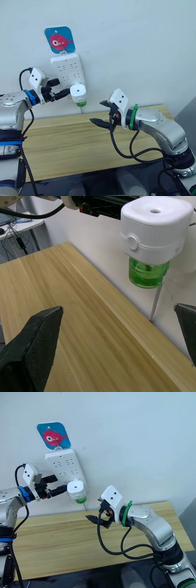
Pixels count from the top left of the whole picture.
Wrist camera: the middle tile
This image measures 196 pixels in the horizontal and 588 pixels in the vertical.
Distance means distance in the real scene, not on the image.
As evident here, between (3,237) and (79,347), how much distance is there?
865 millimetres

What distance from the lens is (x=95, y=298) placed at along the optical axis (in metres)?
0.43

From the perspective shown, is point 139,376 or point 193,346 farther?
point 139,376

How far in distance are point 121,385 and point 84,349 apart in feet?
0.33

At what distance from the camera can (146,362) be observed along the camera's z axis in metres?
0.31

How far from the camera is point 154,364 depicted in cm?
30.6

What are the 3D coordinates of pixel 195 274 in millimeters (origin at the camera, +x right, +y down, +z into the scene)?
(128, -26, 204)

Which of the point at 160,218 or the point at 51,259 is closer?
the point at 160,218

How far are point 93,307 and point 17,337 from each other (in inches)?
13.66

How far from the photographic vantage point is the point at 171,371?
29.4 centimetres

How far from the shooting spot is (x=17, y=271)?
21.21 inches

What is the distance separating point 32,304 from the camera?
1.425ft

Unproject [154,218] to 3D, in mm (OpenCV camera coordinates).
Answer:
(43, -58, 120)

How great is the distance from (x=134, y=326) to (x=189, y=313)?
0.29m

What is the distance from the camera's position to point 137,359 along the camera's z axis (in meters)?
0.32

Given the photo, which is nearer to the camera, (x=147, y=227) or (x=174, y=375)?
(x=147, y=227)

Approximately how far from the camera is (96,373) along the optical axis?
304 millimetres
